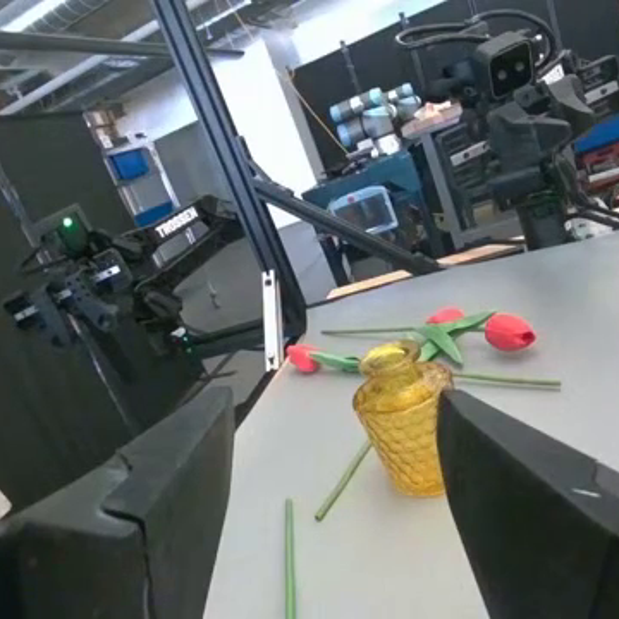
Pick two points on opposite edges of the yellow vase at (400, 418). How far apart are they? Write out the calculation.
Actual size ≈ 10.4 cm
Edge pixels: (395, 486), (406, 340)
Apparent size = √((406 - 395)² + (486 - 340)²) = 146 px
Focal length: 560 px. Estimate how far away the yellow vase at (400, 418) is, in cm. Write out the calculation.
Distance = focal length × actual size / apparent size = 560 × 10.4 / 146 = 39.9 cm
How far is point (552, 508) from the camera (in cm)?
6.8
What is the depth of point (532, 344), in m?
0.519
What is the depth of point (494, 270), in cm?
71.6
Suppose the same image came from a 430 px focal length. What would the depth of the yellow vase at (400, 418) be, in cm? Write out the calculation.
Distance = focal length × actual size / apparent size = 430 × 10.4 / 146 = 30.6 cm
